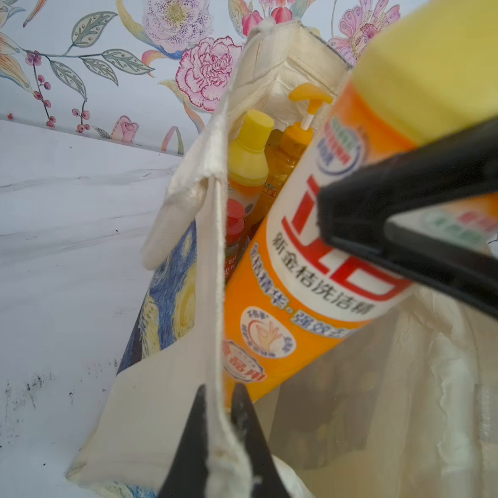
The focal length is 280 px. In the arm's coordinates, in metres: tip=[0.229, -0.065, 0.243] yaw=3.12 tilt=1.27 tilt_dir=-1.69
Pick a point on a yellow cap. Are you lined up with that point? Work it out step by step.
Yellow cap: pixel (257, 127)
Going straight down, the gripper lands at: (146, 487)
Gap right in the picture ≈ 0.029 m
Gap up in the picture ≈ 0.209 m
Picture right, in the arm's axes = (cos(yaw), sin(yaw)) = (cos(3.12), sin(3.12)) = (-1.000, 0.022)
Picture up, in the arm's axes = (-sin(yaw), cos(yaw)) = (-0.022, -1.000)
Move = gap right × picture right + gap up × picture up = 0.029 × (-1.000, 0.022) + 0.209 × (-0.022, -1.000) = (-0.034, -0.208) m
Target = tip + move = (0.229, -0.065) + (-0.034, -0.208) = (0.195, -0.273) m
Distance to move = √((-0.034)² + (-0.208)²) = 0.211 m
Lined up (within 0.02 m)? 0.211 ≥ 0.02, so no
